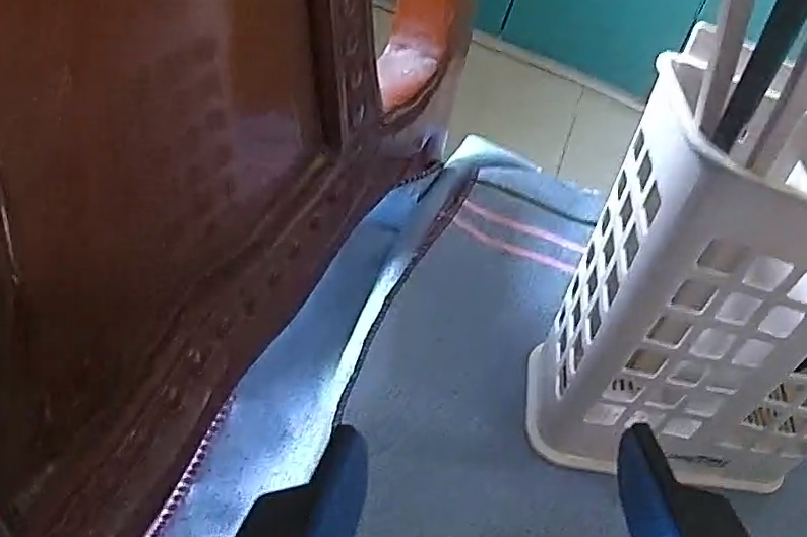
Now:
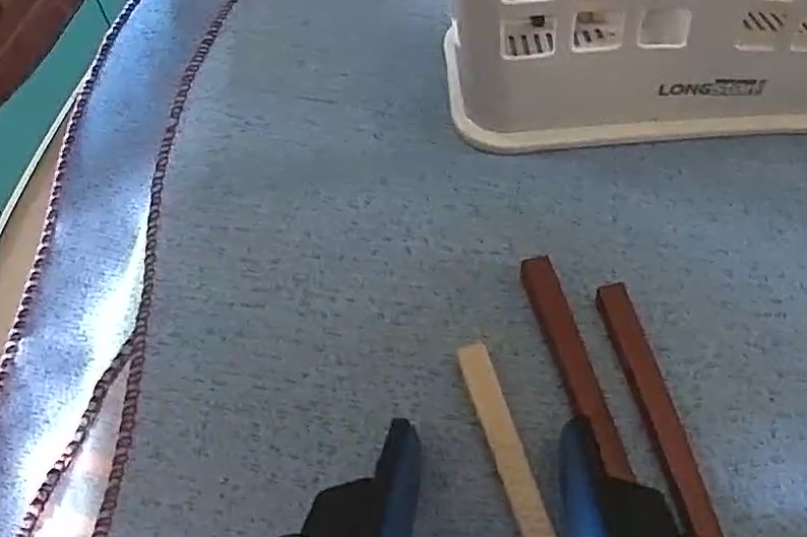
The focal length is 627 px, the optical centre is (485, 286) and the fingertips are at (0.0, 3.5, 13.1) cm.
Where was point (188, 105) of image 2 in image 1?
[363, 366]
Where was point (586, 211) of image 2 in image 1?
[594, 520]
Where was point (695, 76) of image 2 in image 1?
[687, 452]
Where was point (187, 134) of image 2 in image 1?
[358, 389]
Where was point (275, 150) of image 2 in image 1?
[411, 422]
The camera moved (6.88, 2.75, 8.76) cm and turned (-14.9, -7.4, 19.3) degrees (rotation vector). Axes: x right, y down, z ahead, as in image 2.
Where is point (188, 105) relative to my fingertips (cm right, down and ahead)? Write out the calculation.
Match in image 1: (363, 366)
Lens distortion: too large to triangulate
Depth by eye: about 16.0 cm
Right of the camera: about -8.5 cm
Down from the camera: about -5.2 cm
Offset = (right, down, depth) - fingertips = (-8.5, -5.2, 16.0) - (0.0, 3.5, 13.1) = (-8.5, -8.7, 2.9) cm
Would closing now pinch that exact spot? no
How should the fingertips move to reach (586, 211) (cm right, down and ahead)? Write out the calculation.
Match in image 1: (594, 520)
Lens distortion: too large to triangulate
Depth by eye: about 16.0 cm
Right of the camera = (x - centre x) * depth / focal length = (586 - 485) * 16.0 / 627 = 2.6 cm
Down from the camera = (y - centre y) * depth / focal length = (211 - 286) * 16.0 / 627 = -1.9 cm
Offset = (right, down, depth) - fingertips = (2.6, -1.9, 16.0) - (0.0, 3.5, 13.1) = (2.6, -5.4, 2.9) cm
Would closing now pinch that exact spot? no
